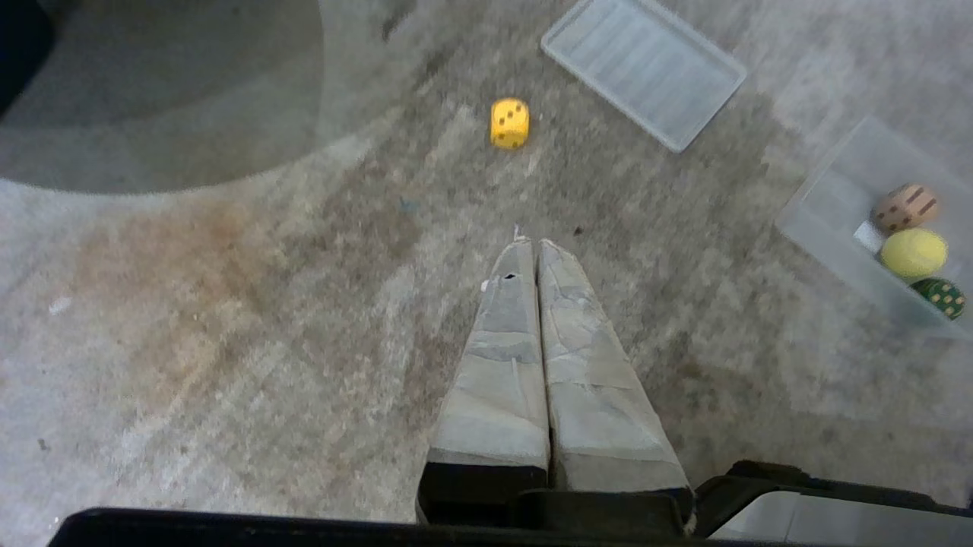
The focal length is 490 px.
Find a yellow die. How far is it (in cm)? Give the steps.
Pixel: (509, 122)
Endpoints: (509, 98), (509, 148)
Size in pixels = 148 - 98 = 50 px
Physical size ≈ 6.5 cm
Depth = focal length × physical size / size in pixels = 490 × 6.5 / 50 = 63.7 cm
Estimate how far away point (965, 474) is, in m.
0.619
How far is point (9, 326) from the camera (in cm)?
61.4
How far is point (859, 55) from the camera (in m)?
0.756
